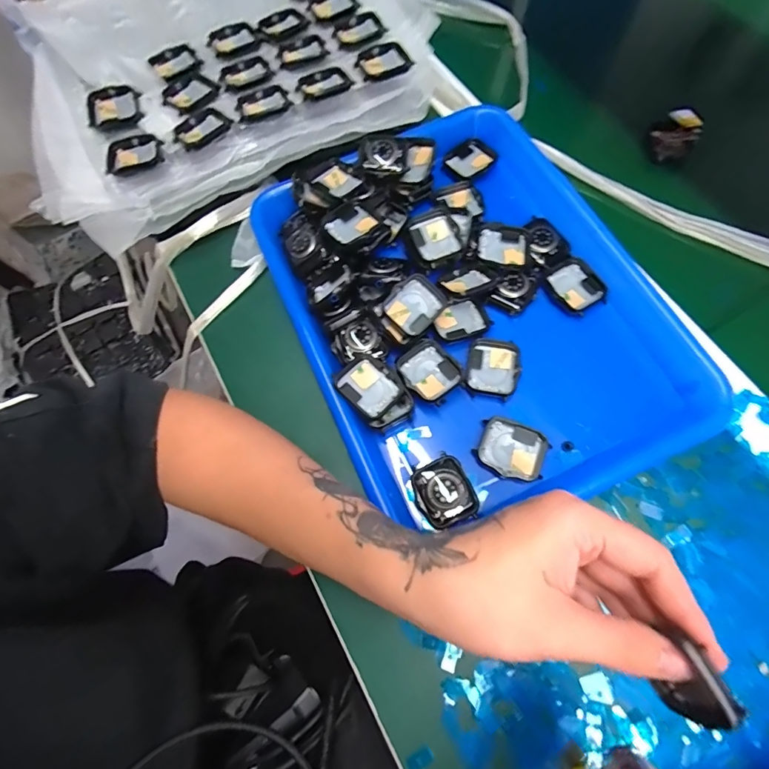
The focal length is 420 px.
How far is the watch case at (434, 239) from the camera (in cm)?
34.5
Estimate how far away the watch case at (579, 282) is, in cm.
33.3
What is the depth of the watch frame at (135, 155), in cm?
36.5
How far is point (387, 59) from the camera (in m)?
0.377
